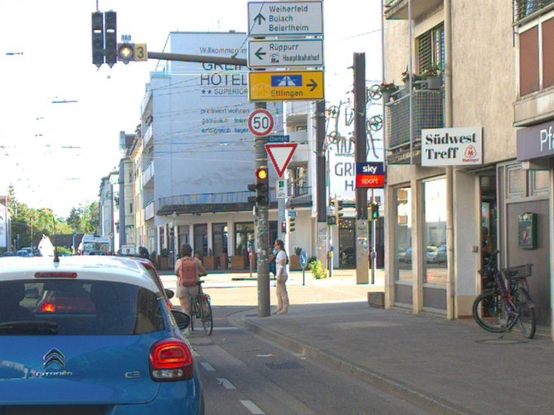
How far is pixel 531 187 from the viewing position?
650 inches

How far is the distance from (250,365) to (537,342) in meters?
3.95

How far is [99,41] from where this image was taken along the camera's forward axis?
74.8 feet

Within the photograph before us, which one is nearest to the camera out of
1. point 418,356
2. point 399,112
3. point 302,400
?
point 302,400

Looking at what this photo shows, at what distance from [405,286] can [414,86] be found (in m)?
4.79

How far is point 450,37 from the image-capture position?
19.5 metres

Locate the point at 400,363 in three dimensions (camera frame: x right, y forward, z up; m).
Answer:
(1.50, 13.03, -1.83)

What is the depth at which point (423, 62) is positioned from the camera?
21619mm

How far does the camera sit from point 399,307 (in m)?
22.9

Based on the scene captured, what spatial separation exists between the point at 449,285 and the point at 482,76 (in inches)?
144

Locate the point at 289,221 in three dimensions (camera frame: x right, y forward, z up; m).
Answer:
(0.64, 58.93, -0.78)

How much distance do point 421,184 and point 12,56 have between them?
9.18 metres

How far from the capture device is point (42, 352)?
5.44 meters

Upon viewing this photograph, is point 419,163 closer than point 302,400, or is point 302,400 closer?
point 302,400

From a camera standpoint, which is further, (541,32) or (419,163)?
(419,163)

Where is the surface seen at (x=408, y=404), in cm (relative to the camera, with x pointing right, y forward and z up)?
(130, 1064, -188)

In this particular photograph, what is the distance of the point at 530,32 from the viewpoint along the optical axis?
1492cm

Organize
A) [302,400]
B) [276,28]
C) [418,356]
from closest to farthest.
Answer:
[302,400]
[418,356]
[276,28]

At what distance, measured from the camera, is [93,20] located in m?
22.8

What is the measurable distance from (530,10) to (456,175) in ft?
15.7

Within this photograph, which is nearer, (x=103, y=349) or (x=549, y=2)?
(x=103, y=349)

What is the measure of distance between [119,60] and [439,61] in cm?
691

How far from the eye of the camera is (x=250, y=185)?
74859 mm
